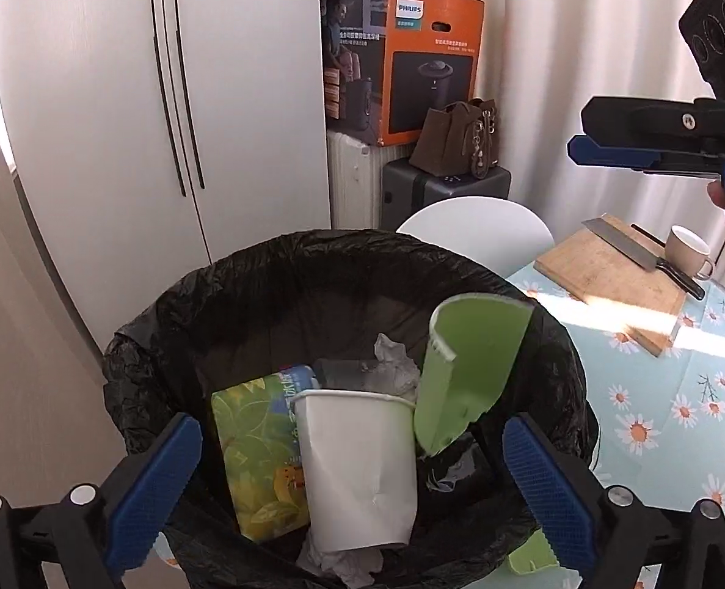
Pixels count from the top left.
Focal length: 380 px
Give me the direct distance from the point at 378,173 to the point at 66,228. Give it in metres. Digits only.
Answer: 1.007
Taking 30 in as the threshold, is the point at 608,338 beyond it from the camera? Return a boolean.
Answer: False
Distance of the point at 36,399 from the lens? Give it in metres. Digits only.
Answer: 0.438
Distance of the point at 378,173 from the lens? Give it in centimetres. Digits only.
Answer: 121.5
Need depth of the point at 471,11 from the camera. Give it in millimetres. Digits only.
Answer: 936
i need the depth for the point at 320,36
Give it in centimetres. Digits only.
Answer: 101.4
